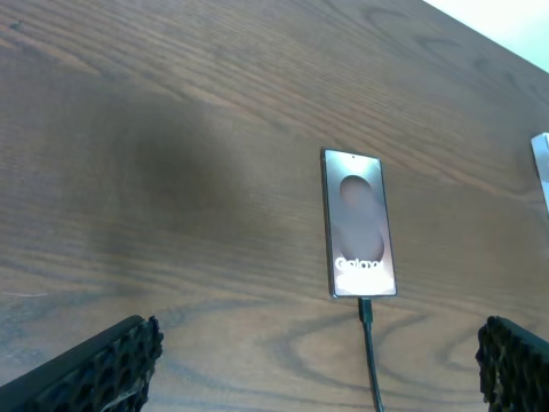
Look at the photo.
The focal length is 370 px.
* **end effector to the phone at (360, 264) axial:** 247 millimeters.
* **the phone at (360, 264) left/right from fingers:** Right: 42 millimeters.
